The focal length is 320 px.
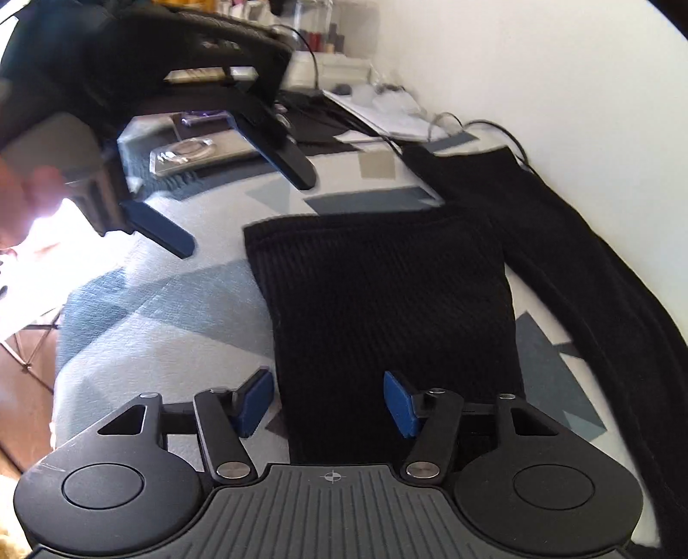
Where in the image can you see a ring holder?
[193,153]

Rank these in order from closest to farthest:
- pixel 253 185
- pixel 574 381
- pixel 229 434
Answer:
pixel 229 434, pixel 574 381, pixel 253 185

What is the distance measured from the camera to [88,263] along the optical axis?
0.743ft

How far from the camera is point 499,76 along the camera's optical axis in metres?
0.374

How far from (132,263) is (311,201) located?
169 millimetres

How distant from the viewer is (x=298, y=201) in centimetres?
28.9

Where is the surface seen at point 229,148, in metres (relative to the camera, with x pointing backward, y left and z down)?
(-0.348, 0.119, -0.181)

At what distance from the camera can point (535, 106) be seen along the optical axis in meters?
0.353

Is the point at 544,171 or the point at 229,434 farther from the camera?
the point at 544,171

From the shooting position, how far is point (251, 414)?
0.098m

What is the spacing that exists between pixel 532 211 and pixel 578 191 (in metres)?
0.164

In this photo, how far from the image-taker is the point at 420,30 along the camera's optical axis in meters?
0.442

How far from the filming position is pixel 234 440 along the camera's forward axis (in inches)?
2.63

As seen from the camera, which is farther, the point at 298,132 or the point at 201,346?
the point at 298,132

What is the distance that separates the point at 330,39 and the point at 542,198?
0.533 m

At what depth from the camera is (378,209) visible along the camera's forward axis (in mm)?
289

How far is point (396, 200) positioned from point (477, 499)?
29.2cm

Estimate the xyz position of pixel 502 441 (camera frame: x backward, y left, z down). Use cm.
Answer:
(-6.1, -4.0, 3.3)
